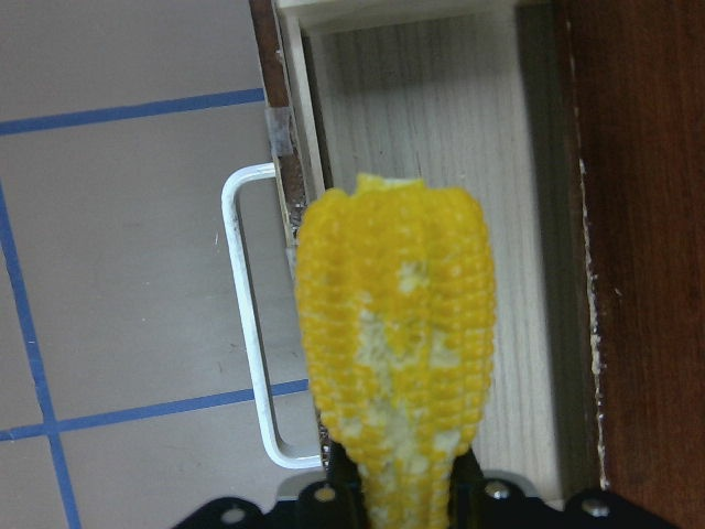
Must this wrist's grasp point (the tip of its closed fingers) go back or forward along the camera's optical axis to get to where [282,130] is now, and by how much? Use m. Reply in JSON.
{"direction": "forward", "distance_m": 0.041}

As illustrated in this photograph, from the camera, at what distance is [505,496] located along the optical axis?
11.1cm

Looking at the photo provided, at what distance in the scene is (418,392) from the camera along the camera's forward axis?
0.402 ft

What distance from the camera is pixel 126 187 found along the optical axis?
0.388 m

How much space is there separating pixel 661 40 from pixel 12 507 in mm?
537

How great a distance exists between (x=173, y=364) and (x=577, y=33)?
1.178 ft

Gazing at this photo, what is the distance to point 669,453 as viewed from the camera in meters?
0.227

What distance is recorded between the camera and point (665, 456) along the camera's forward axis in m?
0.227

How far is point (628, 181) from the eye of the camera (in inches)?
8.12

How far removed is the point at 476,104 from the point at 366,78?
59 millimetres

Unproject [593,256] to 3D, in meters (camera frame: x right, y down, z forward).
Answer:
(0.098, -0.004, 0.210)

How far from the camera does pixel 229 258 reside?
1.327 ft

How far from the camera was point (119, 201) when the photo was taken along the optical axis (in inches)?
15.29

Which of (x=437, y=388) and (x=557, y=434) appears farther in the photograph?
(x=557, y=434)

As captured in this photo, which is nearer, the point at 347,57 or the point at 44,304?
the point at 347,57

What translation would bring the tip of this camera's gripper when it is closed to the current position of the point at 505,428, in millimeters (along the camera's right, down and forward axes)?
(69, 31, 119)

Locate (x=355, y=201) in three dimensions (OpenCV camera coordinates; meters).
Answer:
(0.000, -0.016, 0.125)

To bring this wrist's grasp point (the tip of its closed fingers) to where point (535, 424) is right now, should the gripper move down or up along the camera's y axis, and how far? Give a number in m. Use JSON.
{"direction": "down", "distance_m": 0.029}

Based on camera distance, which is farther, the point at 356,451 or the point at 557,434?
the point at 557,434

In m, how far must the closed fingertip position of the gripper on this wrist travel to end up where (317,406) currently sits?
0.041

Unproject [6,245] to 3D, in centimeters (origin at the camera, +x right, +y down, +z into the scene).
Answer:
(-26.3, -1.6, 38.4)

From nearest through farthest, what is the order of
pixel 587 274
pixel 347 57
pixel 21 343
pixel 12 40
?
1. pixel 587 274
2. pixel 347 57
3. pixel 12 40
4. pixel 21 343

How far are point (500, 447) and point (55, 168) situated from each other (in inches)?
14.27

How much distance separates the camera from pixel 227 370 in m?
0.418

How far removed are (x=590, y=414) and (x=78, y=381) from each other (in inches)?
14.64

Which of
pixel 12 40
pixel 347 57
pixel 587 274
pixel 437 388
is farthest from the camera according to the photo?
pixel 12 40

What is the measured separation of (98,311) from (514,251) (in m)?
0.315
